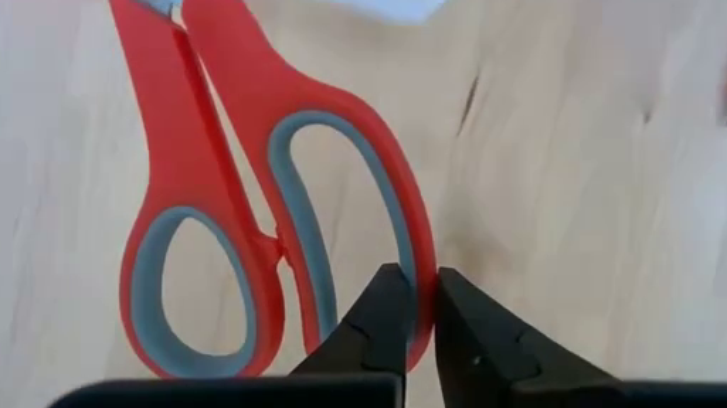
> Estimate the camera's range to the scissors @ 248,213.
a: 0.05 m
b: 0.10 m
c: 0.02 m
b
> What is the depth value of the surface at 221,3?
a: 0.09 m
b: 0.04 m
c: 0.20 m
a
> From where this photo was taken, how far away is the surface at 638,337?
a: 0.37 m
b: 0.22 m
b
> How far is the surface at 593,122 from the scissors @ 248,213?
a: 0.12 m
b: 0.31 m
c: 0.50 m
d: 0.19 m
d
